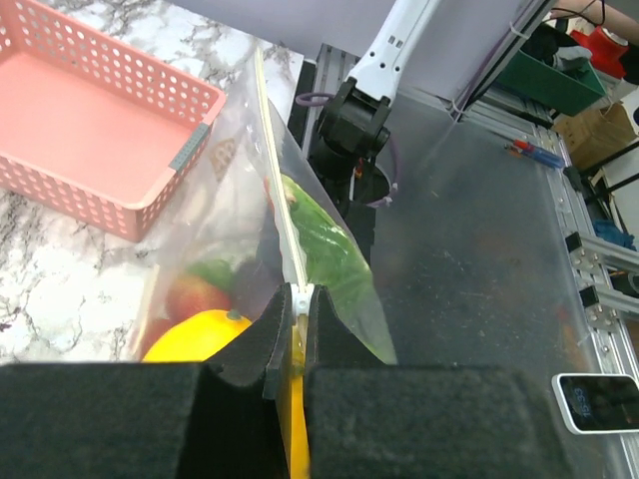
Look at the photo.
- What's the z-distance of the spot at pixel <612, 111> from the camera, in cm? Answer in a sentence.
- The camera is separated from the spot at pixel <612, 111> by 231.4 centimeters.
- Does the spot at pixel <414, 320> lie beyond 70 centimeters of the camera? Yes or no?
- no
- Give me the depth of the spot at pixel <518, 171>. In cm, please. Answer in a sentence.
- In camera coordinates, the spot at pixel <518, 171> has a depth of 78.0 centimeters.
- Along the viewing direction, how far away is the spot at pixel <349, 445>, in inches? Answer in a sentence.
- From the viewpoint of this photo, the spot at pixel <349, 445> is 1.1 inches away.
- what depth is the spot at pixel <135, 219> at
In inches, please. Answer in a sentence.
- Looking through the camera, the spot at pixel <135, 219> is about 15.3 inches away.
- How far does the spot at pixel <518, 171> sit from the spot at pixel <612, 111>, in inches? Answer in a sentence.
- Taking depth into account, the spot at pixel <612, 111> and the spot at pixel <518, 171> are 84.2 inches apart.
